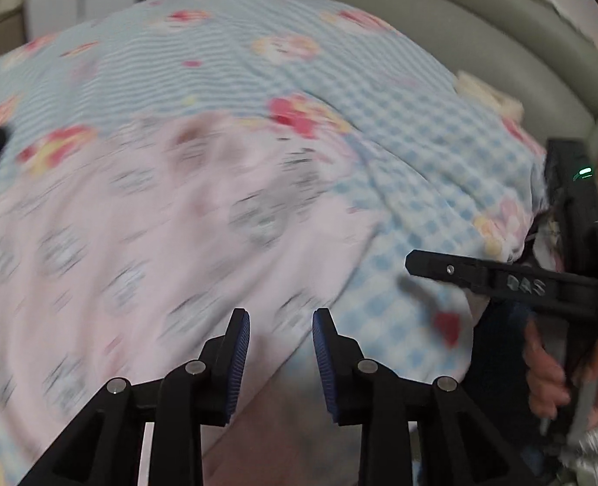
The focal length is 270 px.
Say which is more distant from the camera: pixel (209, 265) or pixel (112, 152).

Pixel (112, 152).

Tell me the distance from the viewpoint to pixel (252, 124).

30.2 cm.

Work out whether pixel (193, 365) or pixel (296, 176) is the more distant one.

Pixel (296, 176).

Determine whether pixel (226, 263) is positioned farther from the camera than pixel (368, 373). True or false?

True.

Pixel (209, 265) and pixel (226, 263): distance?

1.3 cm.

